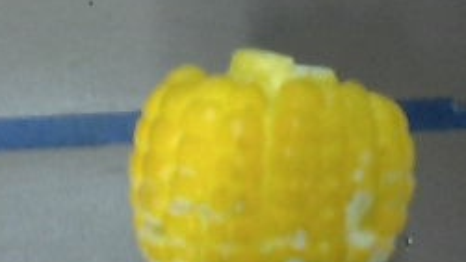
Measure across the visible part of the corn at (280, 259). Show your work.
Real span ≈ 4.1 cm
Opposite edges: (147, 259), (385, 259)
Span in pixels = 385 − 147 = 238 px
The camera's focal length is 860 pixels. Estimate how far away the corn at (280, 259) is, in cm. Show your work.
Distance = focal length × real span / span in pixels = 860 × 4.1 / 238 = 14.8 cm
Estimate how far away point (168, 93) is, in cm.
15.5
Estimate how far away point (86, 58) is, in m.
0.274
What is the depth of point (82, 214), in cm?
27.4
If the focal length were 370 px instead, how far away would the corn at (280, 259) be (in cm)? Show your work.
Distance = focal length × real span / span in pixels = 370 × 4.1 / 238 = 6.4 cm
